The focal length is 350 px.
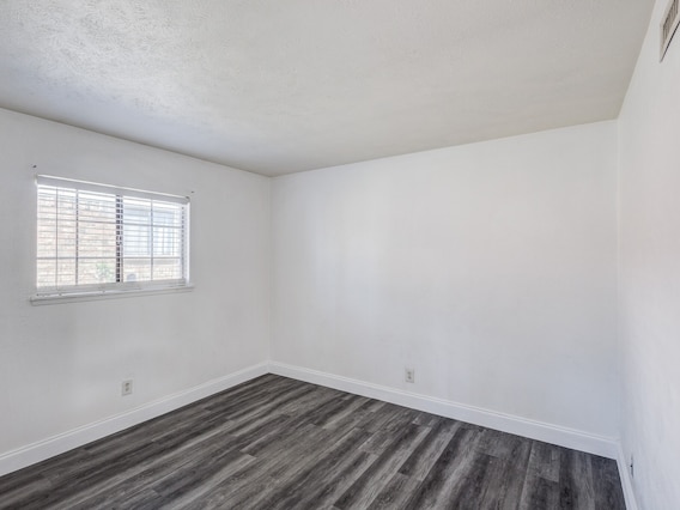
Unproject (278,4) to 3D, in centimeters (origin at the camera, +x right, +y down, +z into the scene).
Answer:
(-24, -97, 136)

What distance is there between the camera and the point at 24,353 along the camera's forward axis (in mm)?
2370

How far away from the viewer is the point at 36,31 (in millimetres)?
1494

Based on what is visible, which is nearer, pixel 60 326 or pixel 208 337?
pixel 60 326

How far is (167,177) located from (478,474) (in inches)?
135

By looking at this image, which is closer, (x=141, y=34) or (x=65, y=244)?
(x=141, y=34)

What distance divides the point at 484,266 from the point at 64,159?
337 centimetres

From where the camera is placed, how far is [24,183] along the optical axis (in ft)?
7.78

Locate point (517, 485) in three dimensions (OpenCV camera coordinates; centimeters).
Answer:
(112, 145, 224)

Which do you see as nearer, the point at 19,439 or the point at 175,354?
the point at 19,439

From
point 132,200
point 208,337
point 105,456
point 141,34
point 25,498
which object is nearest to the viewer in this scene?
point 141,34

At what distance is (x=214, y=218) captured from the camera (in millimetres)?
3677

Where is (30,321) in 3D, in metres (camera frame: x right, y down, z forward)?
(-2.13, 0.46, 2.40)

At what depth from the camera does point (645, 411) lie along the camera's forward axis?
1645 mm

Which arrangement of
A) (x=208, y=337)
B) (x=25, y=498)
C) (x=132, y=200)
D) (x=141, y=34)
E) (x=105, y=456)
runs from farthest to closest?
(x=208, y=337) > (x=132, y=200) > (x=105, y=456) > (x=25, y=498) > (x=141, y=34)

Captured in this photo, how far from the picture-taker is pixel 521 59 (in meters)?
1.76

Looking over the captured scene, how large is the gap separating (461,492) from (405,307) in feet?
5.12

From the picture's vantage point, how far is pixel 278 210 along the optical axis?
4302 mm

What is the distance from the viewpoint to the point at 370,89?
6.77 ft

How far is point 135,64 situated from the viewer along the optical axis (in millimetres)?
1742

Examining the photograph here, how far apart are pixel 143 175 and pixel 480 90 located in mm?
2734

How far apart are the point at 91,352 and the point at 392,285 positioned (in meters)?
2.60

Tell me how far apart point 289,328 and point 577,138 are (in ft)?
11.0
